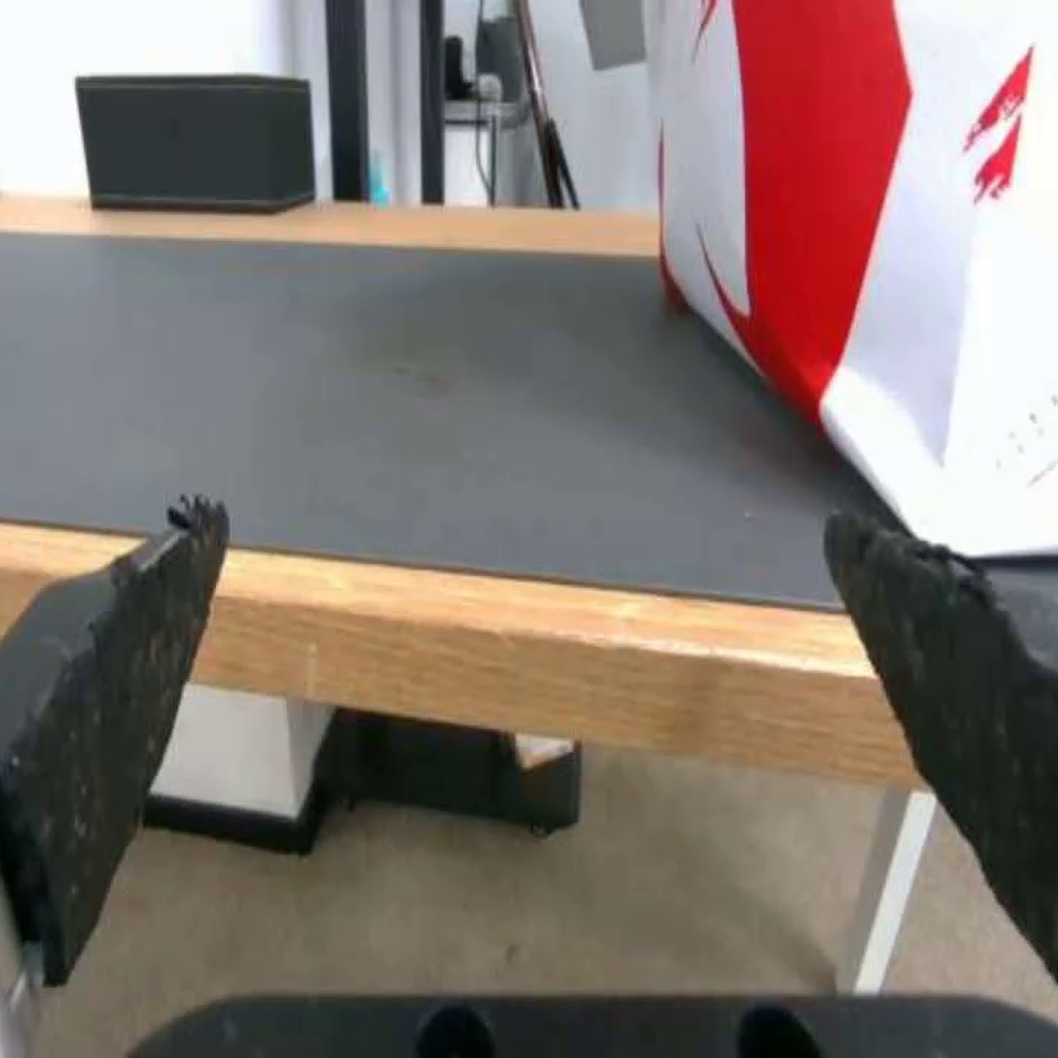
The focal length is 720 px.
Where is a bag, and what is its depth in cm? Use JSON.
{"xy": [916, 188], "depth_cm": 18.6}
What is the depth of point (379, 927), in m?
1.066
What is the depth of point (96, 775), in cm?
8.5
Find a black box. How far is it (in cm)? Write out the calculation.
Position in the image: (171, 141)
Edges: (84, 143), (312, 143)
Size in pixels = 312 - 84 = 228 px
Physical size ≈ 22.9 cm
Depth = focal length × physical size / size in pixels = 720 × 22.9 / 228 = 72.3 cm
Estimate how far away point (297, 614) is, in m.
0.193
